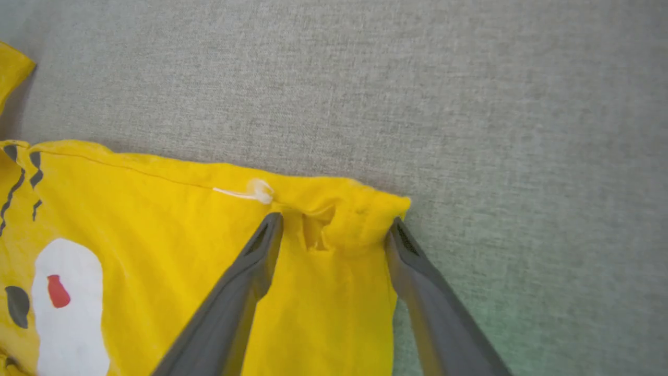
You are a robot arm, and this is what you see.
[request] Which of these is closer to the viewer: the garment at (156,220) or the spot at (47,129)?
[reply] garment at (156,220)
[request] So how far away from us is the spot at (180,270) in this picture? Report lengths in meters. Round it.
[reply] 0.12
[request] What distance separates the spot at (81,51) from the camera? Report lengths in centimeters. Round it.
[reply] 17
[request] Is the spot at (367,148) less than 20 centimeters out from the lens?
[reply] Yes.
